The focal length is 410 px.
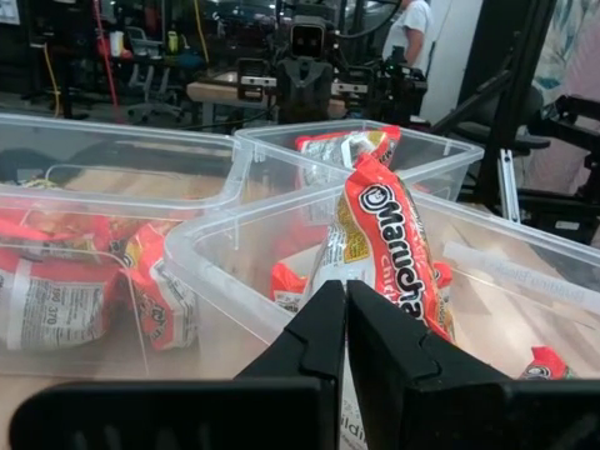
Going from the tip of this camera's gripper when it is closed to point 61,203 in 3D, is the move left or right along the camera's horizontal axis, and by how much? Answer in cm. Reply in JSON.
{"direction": "left", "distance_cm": 14.4}

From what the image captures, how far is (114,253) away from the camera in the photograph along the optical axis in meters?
0.260

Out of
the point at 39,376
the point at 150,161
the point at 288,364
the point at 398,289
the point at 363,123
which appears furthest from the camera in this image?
the point at 363,123

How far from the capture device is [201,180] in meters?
0.437

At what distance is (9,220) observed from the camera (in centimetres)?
24.0

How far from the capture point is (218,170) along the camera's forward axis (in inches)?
16.98

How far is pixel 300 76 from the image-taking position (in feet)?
2.120

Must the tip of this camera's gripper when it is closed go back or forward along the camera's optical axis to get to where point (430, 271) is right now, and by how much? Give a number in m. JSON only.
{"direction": "forward", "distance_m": 0.048}

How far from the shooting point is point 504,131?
28.38 inches

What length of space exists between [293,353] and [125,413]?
34 millimetres

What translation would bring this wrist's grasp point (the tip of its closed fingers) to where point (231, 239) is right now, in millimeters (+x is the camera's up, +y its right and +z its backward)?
(12, -50, -122)

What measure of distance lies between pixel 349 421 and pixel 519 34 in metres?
0.765

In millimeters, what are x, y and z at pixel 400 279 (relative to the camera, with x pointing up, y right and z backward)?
(-21, 39, -154)

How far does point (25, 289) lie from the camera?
271mm

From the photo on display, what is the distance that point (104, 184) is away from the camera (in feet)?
1.397

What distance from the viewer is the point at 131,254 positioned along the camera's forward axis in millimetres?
258

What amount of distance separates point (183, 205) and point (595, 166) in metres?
0.840

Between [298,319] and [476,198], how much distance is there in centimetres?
77.3

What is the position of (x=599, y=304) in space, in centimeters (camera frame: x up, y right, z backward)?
(-4.7, 17.8, -23.5)

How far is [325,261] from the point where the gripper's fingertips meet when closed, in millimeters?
81

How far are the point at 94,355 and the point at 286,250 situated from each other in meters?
0.172

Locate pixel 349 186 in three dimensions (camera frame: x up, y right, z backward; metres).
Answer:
(0.017, 0.022, -0.180)

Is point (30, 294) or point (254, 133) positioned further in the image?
point (254, 133)

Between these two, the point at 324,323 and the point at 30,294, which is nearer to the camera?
the point at 324,323

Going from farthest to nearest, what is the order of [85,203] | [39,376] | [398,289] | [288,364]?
[39,376], [85,203], [398,289], [288,364]

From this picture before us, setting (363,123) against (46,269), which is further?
(363,123)

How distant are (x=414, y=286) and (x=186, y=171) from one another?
1.094ft
